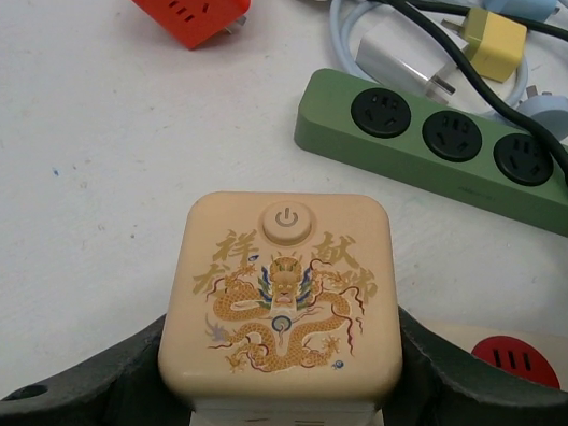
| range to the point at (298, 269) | 0.10 m |
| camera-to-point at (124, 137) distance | 0.27 m |
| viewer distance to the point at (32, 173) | 0.25 m |
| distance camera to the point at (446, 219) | 0.25 m |
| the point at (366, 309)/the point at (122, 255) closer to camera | the point at (366, 309) |
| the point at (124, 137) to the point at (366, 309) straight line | 0.22 m |
